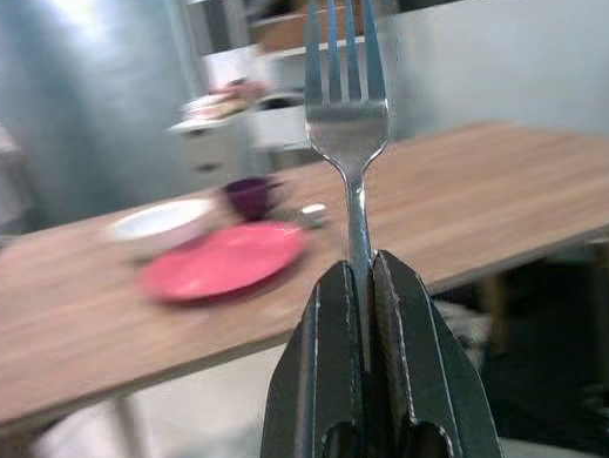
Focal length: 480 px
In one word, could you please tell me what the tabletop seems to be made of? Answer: Wood
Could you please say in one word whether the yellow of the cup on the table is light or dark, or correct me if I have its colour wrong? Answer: Purple
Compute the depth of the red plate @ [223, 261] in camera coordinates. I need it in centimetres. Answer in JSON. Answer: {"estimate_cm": 62.4}
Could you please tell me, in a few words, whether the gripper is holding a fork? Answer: Yes, it is.
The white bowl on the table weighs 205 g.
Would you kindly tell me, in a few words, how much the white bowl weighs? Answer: It weighs 205 g.
